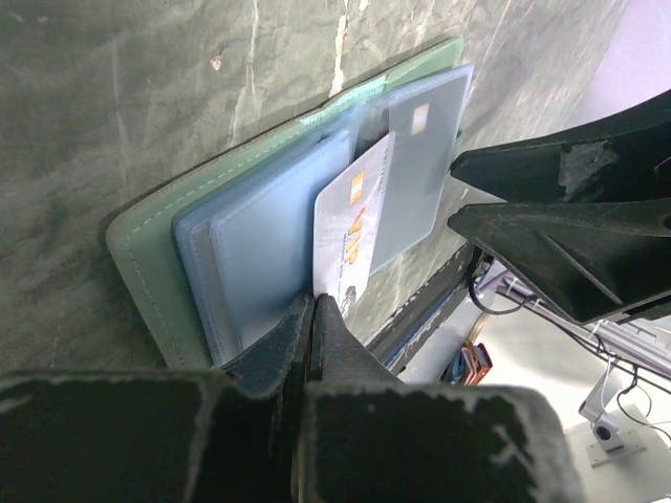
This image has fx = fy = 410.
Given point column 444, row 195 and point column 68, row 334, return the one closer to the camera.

point column 68, row 334

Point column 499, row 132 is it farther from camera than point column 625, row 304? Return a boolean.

true

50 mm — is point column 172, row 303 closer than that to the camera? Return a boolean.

false

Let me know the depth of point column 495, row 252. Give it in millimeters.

approximately 188 mm

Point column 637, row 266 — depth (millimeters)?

approximately 172 mm

